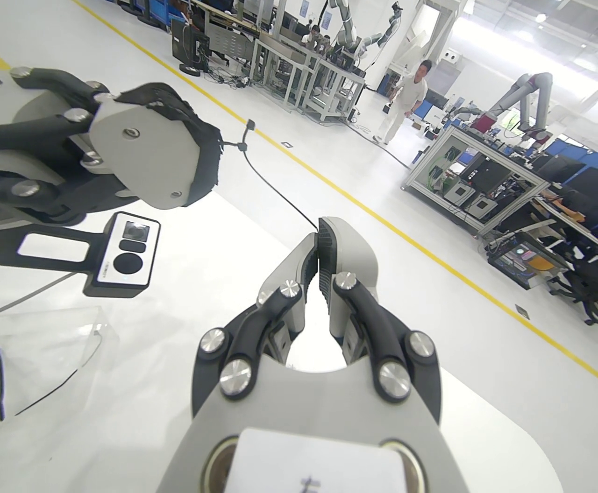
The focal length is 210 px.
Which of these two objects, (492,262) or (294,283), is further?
(492,262)

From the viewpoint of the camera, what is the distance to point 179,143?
0.104 meters

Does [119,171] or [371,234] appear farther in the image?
[371,234]

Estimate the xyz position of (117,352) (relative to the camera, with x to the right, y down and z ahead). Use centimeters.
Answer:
(-23.8, 14.5, 24.7)

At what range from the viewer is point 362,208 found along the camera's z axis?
213.7 cm

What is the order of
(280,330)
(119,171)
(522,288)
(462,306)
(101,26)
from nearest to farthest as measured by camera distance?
1. (280,330)
2. (119,171)
3. (462,306)
4. (522,288)
5. (101,26)

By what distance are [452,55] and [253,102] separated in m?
4.836

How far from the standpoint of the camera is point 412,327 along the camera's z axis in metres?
1.338

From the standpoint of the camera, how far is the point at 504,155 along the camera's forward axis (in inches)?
93.90

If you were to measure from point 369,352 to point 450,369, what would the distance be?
161.2cm

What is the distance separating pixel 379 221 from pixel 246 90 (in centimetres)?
288.2

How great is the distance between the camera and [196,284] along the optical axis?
0.338 m

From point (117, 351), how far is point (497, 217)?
133.96 inches

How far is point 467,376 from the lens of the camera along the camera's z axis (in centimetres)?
125.6

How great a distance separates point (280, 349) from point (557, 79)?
657.8 cm

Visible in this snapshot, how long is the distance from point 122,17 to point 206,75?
1845 millimetres

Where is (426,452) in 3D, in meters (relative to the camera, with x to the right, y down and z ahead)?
(0.024, 0.048, 0.045)

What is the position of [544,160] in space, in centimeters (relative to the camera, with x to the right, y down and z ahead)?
(280.7, -86.5, 255.8)

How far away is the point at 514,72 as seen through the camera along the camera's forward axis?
13.769 feet

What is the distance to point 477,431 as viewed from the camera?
1.161ft

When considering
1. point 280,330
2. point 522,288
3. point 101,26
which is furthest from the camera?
point 101,26

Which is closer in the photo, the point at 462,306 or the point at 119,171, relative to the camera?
the point at 119,171

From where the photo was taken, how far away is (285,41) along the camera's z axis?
10.701 feet
